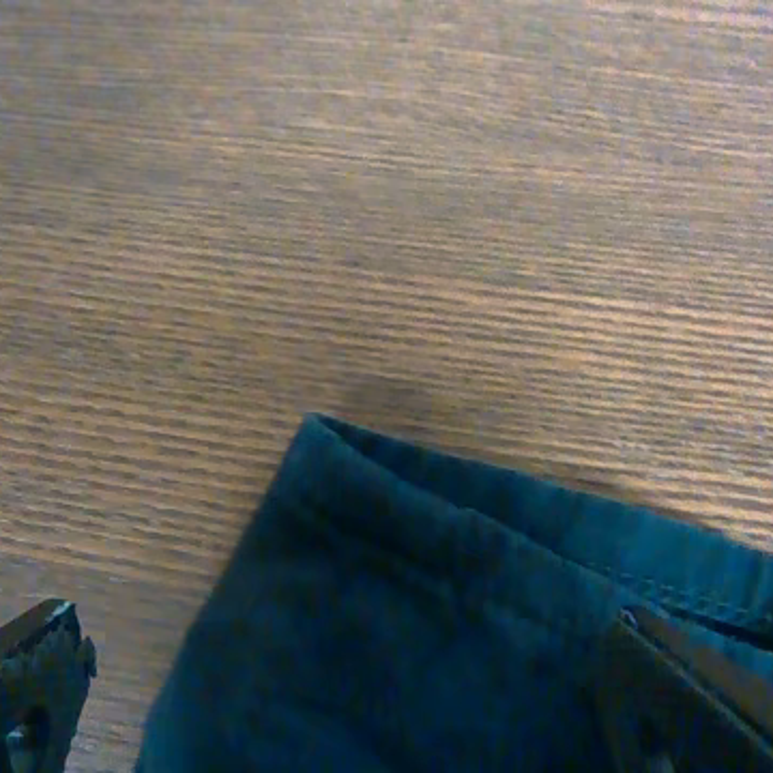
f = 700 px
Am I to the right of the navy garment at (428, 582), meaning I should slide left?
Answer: No
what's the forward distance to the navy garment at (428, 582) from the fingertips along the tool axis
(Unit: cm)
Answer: Something like 1.9 centimetres.
